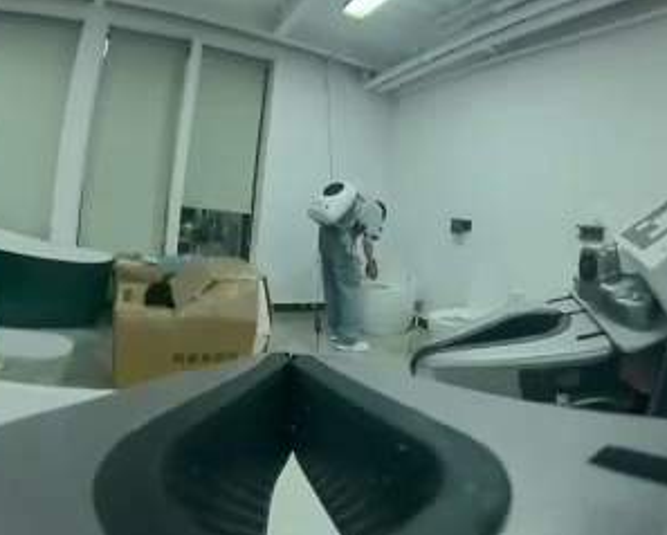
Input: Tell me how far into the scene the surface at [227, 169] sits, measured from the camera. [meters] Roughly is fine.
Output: It's roughly 3.17 m from the lens.
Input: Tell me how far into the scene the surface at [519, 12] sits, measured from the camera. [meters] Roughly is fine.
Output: It's roughly 1.95 m from the lens.
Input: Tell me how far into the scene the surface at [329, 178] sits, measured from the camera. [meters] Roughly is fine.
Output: It's roughly 3.68 m from the lens.
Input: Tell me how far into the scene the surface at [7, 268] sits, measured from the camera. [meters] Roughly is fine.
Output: It's roughly 1.71 m from the lens.
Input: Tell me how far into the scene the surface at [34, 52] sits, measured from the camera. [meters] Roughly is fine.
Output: It's roughly 1.96 m from the lens.
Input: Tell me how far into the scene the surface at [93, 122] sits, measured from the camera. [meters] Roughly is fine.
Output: It's roughly 2.42 m from the lens.
